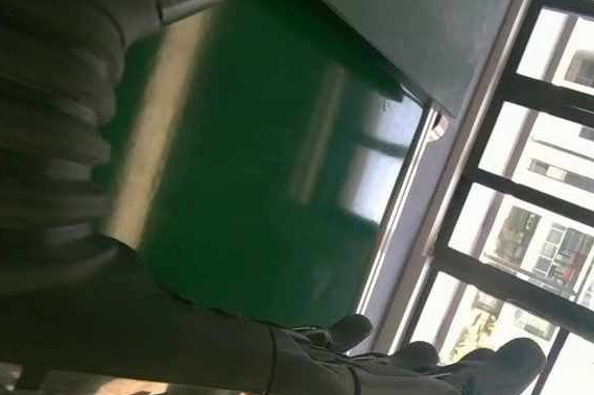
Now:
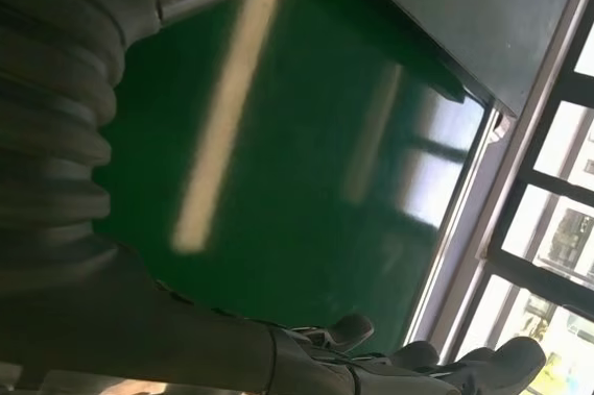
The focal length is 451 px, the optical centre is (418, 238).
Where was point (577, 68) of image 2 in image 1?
[519, 70]
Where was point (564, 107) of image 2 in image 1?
[507, 108]
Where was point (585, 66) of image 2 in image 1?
[526, 68]
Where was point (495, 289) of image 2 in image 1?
[442, 285]
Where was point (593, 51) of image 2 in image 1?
[534, 54]
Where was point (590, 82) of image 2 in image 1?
[532, 84]
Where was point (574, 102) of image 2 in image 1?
[517, 103]
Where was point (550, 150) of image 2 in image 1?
[494, 149]
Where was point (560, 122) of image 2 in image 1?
[503, 122]
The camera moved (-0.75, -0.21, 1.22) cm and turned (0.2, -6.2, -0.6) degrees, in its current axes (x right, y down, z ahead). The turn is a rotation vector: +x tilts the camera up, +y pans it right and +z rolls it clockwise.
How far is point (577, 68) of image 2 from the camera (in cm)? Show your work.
Match in image 1: (519, 70)
Lens distortion: small
Without the rotation = (519, 70) rotated by (-0.2, 6.2, 0.6) degrees = (573, 68)
Parallax in x = 573 - 577 = -4 px, too small to triangulate
Estimated depth ≈ 258.0 cm
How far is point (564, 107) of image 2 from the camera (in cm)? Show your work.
Match in image 1: (507, 108)
Lens distortion: small
Without the rotation = (507, 108) rotated by (-0.2, 6.2, 0.6) degrees = (560, 107)
Parallax in x = 560 - 564 = -4 px, too small to triangulate
Estimated depth ≈ 263.0 cm
